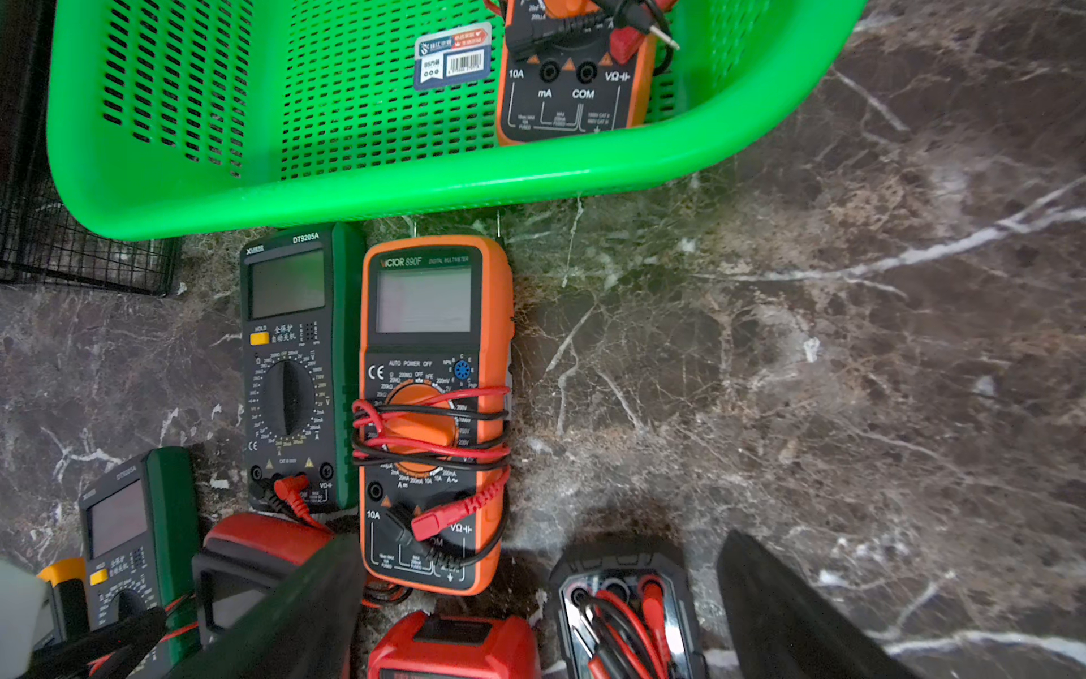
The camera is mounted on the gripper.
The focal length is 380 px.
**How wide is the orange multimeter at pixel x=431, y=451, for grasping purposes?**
3.1 inches

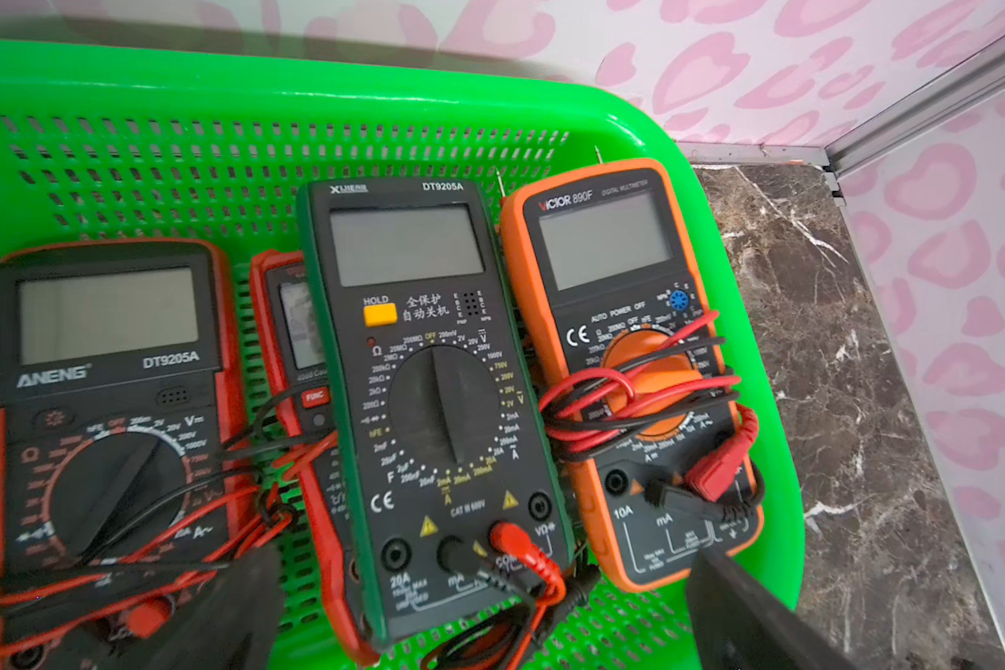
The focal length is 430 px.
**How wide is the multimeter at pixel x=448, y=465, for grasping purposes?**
3.0 inches

